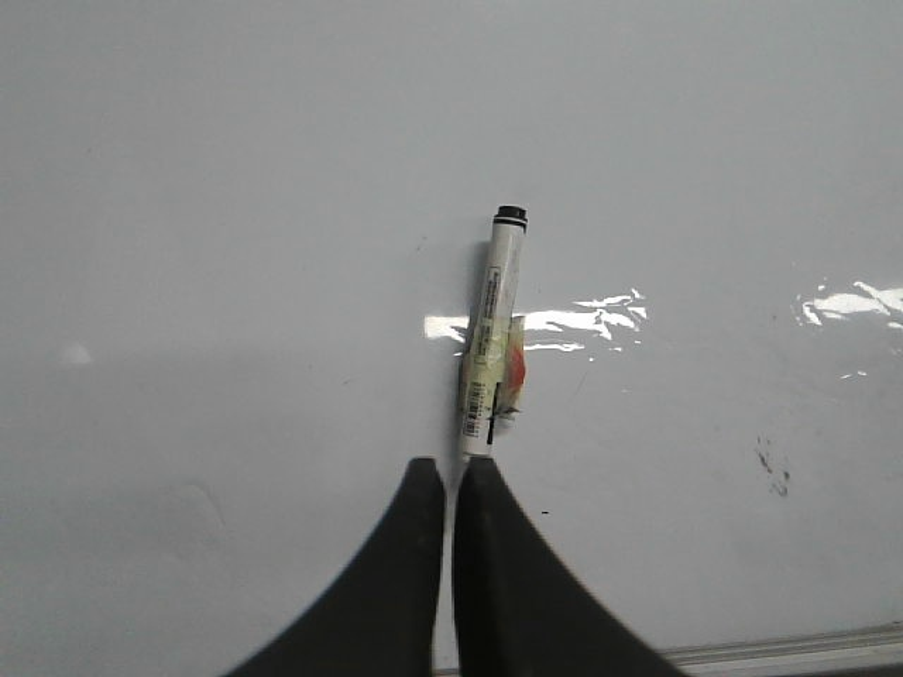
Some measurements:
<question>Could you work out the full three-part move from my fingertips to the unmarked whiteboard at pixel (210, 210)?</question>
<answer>left: 4.3 inches, up: 0.1 inches and forward: 8.8 inches</answer>
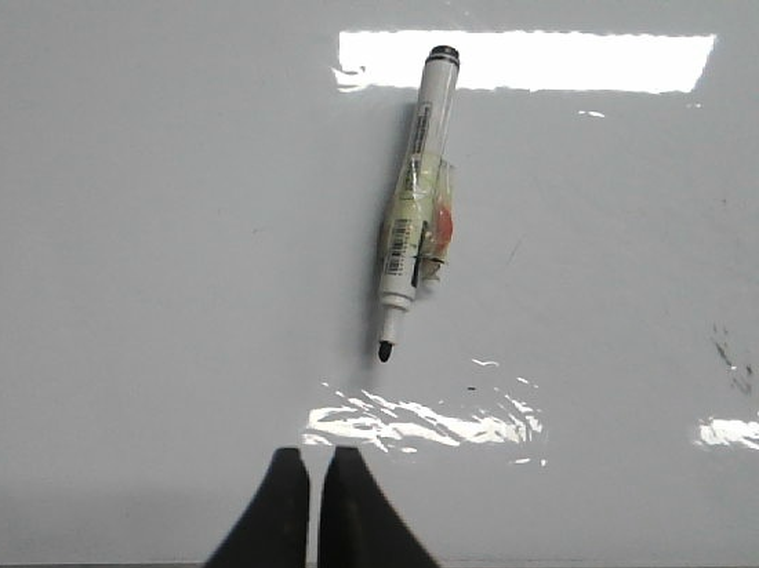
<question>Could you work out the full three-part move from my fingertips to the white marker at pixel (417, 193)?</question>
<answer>right: 1.7 inches, up: 0.7 inches and forward: 7.0 inches</answer>
